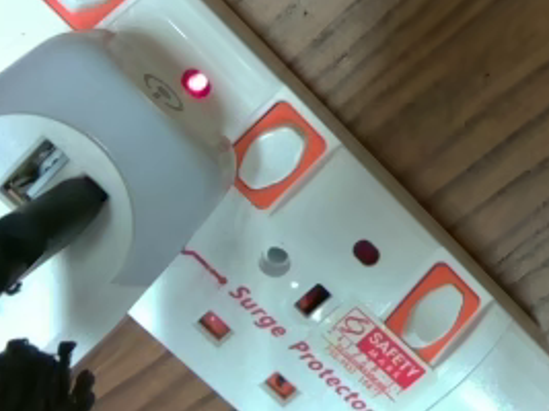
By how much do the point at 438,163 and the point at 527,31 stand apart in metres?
0.041

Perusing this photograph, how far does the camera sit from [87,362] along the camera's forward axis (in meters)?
0.207

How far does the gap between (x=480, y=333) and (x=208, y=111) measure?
0.275 feet

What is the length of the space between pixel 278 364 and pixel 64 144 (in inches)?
3.03

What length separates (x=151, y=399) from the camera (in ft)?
0.682

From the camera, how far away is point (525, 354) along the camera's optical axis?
16.4 cm

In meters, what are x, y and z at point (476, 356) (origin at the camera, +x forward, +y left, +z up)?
(0.162, -0.050, -0.037)

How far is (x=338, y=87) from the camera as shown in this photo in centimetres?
17.0

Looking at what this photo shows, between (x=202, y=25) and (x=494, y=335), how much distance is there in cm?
10.1

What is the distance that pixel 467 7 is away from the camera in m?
0.158

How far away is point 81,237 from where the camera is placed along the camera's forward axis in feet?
0.411

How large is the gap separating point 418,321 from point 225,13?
3.43 inches

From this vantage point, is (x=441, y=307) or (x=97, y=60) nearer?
(x=97, y=60)

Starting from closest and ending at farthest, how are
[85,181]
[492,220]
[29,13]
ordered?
[85,181]
[29,13]
[492,220]

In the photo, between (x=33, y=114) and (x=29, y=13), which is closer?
(x=33, y=114)

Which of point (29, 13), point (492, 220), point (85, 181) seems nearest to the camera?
point (85, 181)

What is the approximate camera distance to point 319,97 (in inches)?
6.75

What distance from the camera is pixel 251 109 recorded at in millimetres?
153

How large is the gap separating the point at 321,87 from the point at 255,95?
2.5 cm

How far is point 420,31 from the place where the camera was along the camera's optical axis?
0.162 m

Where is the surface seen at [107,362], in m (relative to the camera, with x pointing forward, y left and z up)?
(0.206, 0.046, -0.044)

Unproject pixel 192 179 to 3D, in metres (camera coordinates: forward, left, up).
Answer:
(0.127, 0.014, 0.005)
